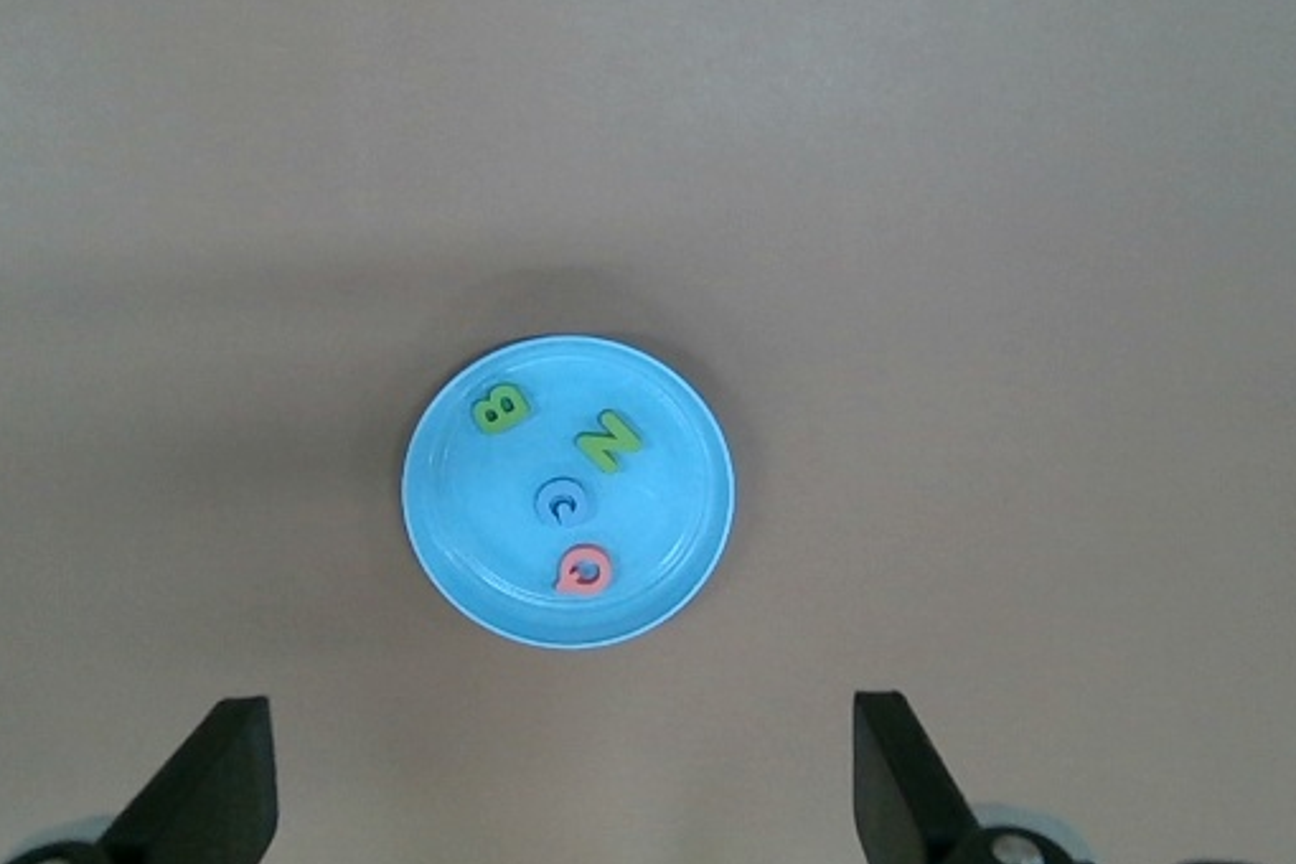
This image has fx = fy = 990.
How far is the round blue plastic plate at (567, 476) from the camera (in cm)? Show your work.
Real size ≈ 19.7 cm
Opposite edges: (402, 491), (733, 491)
Size in the image = 733 - 402 = 331 px
Depth = focal length · real size / size in the image = 990 · 19.7 / 331 = 58.9 cm
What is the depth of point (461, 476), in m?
0.60
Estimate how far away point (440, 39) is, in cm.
55.3
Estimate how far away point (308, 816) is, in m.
0.66
